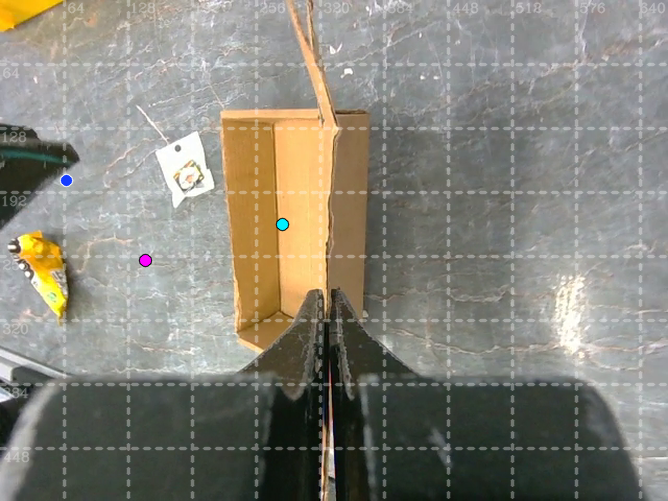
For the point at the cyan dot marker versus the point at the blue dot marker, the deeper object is the point at the blue dot marker.
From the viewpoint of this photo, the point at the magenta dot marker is 45.0cm away.
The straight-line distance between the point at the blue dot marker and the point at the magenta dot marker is 17.2cm.
